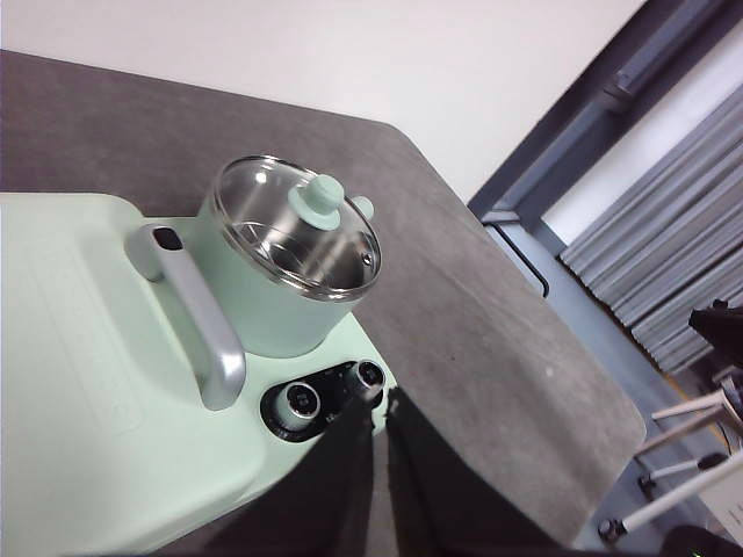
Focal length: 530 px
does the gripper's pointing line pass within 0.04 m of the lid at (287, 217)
No.
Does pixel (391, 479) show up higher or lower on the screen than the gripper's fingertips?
Lower.
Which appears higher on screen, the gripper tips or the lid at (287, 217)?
The lid at (287, 217).
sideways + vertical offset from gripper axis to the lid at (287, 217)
Left 0.077 m; down 0.032 m.
